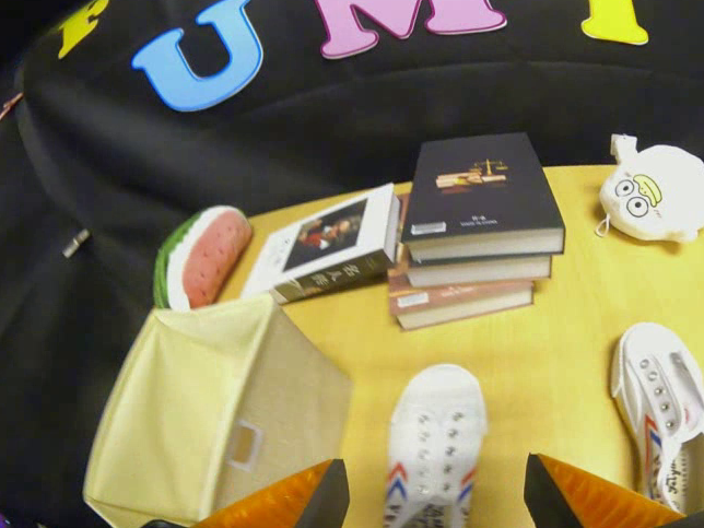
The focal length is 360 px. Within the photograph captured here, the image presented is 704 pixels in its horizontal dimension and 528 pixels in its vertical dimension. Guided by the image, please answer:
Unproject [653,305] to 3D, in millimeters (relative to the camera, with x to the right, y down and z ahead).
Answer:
(344, 41, 306)

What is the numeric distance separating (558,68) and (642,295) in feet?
1.799

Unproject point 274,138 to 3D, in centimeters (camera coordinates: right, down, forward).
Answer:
(-18.7, -32.9, 76.4)

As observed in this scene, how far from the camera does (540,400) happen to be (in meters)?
0.287

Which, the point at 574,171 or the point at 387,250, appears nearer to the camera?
the point at 387,250

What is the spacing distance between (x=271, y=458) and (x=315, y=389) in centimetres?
9.4

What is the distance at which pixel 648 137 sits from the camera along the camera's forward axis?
571 millimetres

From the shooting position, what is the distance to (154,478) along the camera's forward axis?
281mm

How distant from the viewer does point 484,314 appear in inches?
15.85

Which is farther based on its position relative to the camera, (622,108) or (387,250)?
(622,108)

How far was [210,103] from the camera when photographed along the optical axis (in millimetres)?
702

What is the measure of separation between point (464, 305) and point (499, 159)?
0.785ft

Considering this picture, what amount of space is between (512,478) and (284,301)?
1.344 feet

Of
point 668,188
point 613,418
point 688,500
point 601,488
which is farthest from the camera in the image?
point 668,188

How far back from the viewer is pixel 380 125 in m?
0.711

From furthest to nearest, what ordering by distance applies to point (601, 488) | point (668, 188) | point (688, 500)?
point (668, 188), point (688, 500), point (601, 488)

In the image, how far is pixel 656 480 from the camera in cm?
14.3

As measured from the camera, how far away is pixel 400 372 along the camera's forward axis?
38.6 centimetres

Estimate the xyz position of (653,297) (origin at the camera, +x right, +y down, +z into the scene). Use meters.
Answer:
(0.351, 0.031, 0.314)

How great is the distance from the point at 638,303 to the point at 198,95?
36.91 inches

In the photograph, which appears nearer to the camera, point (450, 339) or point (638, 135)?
point (450, 339)

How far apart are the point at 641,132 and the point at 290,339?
0.856 m

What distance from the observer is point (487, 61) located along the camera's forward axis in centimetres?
56.1
